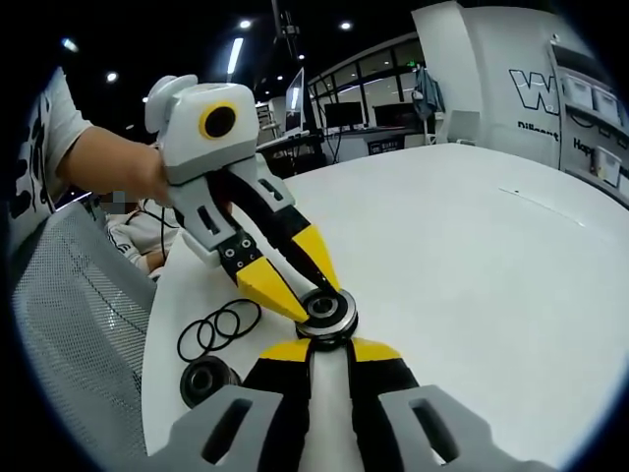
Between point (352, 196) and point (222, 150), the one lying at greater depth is point (352, 196).
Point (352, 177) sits 443 millimetres from the camera.
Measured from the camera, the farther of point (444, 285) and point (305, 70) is point (305, 70).
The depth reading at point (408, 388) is 59 millimetres.
